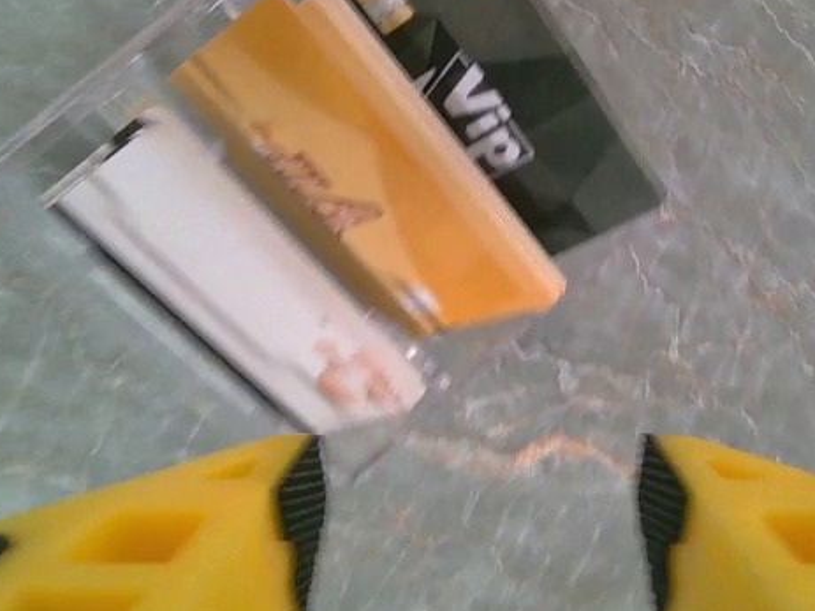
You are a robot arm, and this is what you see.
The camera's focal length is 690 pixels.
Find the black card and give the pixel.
<525, 122>
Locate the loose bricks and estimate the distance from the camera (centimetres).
I can't tell, because I don't see any loose bricks.
